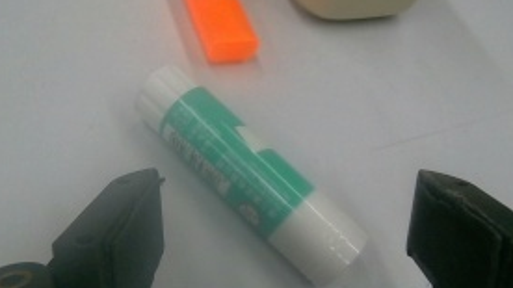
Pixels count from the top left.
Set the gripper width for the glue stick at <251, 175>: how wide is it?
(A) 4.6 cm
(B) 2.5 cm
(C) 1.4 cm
B
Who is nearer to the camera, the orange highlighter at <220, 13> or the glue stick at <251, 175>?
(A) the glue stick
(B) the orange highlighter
A
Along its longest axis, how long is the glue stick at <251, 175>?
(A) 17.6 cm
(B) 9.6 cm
B
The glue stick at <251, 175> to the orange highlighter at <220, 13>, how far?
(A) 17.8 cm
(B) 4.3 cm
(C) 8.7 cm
C
